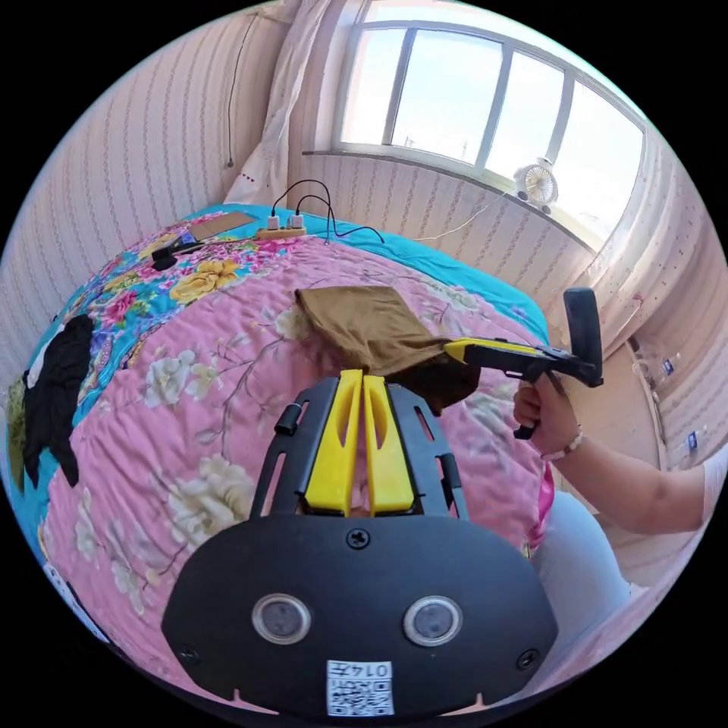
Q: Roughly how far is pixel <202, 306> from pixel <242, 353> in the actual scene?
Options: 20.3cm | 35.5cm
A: 20.3cm
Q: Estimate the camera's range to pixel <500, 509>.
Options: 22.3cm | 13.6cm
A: 22.3cm
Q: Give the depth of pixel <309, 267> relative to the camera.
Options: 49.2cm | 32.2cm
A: 49.2cm
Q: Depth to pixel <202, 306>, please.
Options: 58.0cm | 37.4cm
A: 37.4cm
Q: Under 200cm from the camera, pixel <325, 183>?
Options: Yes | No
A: Yes
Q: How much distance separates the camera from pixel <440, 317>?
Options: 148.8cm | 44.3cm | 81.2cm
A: 44.3cm
